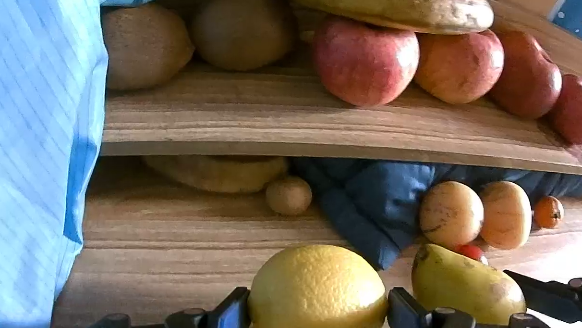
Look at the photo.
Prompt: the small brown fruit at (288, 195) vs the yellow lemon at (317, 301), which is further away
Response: the small brown fruit

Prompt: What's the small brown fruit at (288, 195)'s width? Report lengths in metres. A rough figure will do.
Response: 0.03 metres

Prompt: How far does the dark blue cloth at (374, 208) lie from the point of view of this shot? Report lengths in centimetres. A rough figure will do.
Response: 23 centimetres

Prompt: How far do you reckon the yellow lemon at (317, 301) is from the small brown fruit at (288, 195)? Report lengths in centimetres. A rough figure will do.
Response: 11 centimetres

